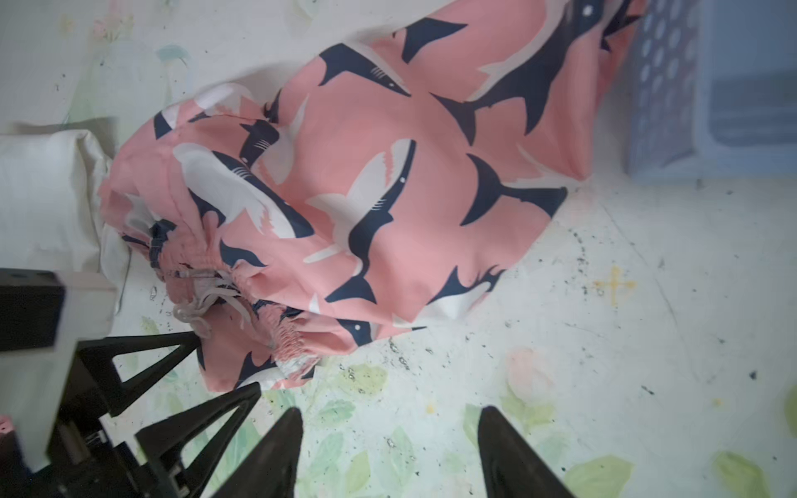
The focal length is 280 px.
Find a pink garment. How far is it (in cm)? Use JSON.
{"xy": [330, 220], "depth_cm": 19.9}
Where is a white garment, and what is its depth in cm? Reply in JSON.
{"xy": [89, 247], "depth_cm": 35.2}
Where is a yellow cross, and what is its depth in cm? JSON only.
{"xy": [612, 284], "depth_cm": 20.7}
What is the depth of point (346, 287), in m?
0.19
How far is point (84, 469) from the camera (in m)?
0.15
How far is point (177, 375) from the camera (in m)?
0.34
